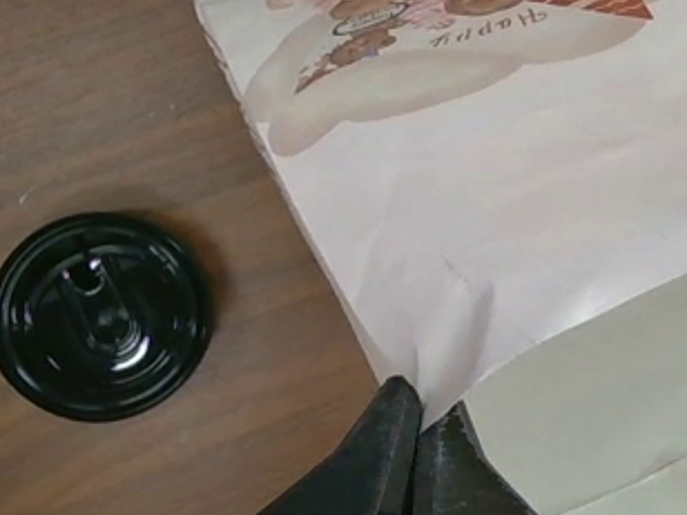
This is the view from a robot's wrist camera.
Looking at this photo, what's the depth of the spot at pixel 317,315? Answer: approx. 42.7 centimetres
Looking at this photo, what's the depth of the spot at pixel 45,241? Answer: approx. 39.0 centimetres
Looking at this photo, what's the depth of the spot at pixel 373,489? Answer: approx. 9.5 centimetres
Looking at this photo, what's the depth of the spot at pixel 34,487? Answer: approx. 43.8 centimetres
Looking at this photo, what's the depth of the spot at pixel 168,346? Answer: approx. 39.8 centimetres
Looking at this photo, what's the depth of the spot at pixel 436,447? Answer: approx. 10.9 centimetres
